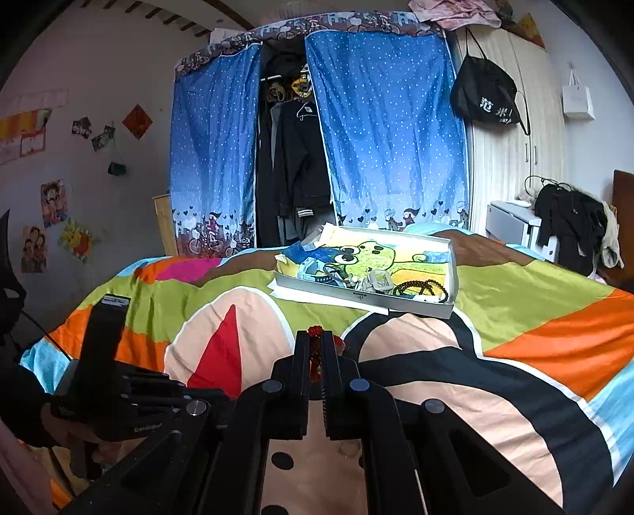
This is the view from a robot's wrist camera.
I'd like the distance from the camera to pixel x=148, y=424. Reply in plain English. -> Pixel x=148, y=424 sits about 11.5 cm away.
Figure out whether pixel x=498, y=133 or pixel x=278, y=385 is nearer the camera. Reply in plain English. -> Pretty sure it's pixel x=278, y=385.
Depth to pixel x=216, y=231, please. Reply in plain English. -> 129.1 cm.
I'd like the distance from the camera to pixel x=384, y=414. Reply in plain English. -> 6.0 cm, roughly.
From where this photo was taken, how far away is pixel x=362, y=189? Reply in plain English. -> About 103.4 cm.
